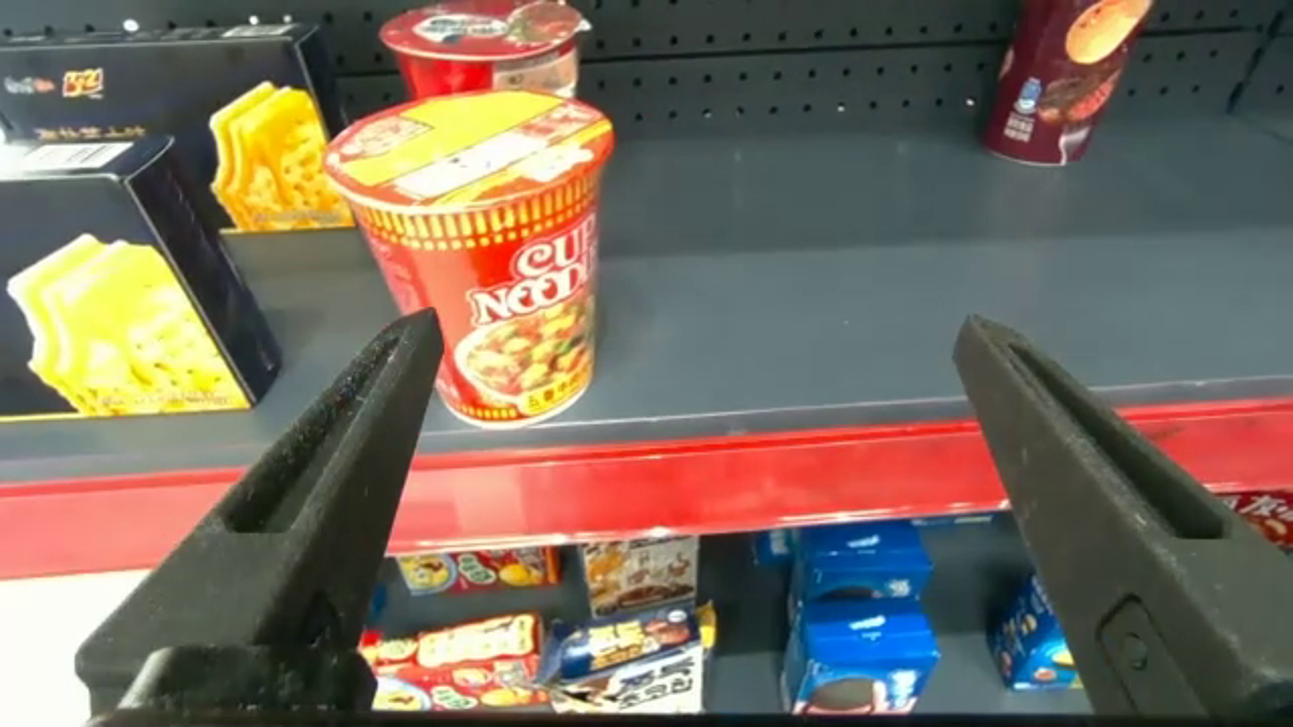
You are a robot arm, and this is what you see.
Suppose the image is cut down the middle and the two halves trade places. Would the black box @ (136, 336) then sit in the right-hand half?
Yes
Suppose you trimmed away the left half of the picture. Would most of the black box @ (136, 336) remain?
No
